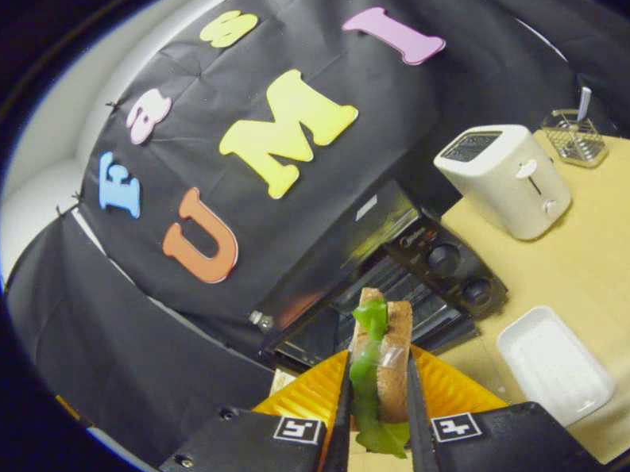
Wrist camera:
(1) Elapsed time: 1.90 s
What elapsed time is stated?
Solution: The stated elapsed time is 1.90 s.
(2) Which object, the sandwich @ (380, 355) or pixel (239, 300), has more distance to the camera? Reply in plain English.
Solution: That's pixel (239, 300).
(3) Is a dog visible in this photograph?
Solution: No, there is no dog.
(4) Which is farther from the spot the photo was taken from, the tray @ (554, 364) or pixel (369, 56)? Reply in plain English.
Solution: Pixel (369, 56) is further away.
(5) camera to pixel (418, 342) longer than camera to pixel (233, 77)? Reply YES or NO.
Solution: NO
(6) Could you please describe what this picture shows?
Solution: A gripper holds a sandwich with green filling in front of a black toaster oven, with a white toaster, a white tray and a wire basket on the table and colourful letters on a black backdrop.
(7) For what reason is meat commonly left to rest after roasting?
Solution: Resting allows the meat to retain more of its juices when it is carved.
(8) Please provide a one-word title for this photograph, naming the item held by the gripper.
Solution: Sandwich
